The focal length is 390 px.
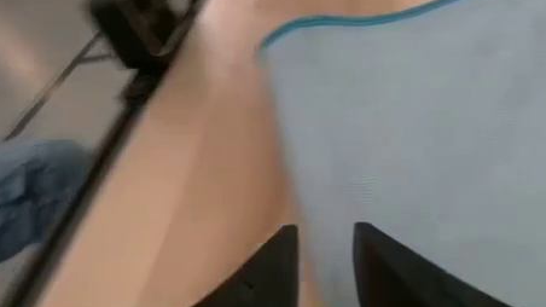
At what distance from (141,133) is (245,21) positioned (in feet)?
0.35

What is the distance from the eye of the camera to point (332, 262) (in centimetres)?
12.7

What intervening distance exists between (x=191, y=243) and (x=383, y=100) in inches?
3.98

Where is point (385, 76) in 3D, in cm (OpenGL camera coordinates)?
(5.3, 3.5, -18.2)

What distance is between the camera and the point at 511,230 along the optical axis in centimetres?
11.8

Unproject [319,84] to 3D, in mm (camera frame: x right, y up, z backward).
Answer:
(23, 33, -191)

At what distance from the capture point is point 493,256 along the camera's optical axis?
4.48 inches

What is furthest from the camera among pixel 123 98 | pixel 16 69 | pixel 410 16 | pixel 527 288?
pixel 16 69

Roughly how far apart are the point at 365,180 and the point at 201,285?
71mm

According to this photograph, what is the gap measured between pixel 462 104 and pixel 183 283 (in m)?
0.13

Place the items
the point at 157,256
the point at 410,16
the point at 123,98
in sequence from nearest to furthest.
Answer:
the point at 157,256, the point at 410,16, the point at 123,98

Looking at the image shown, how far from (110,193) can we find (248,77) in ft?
0.30

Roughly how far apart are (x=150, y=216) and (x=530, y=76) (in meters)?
0.17

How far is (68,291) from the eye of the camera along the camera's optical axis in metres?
0.15

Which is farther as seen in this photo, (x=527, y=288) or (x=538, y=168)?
(x=538, y=168)

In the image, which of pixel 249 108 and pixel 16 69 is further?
pixel 16 69

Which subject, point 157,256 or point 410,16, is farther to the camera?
point 410,16

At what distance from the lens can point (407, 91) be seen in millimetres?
172

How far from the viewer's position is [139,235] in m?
0.16

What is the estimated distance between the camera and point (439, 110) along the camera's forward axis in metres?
0.16

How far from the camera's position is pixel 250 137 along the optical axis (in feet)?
0.60

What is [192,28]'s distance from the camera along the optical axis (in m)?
0.28

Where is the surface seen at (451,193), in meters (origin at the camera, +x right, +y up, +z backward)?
(0.062, -0.014, -0.132)
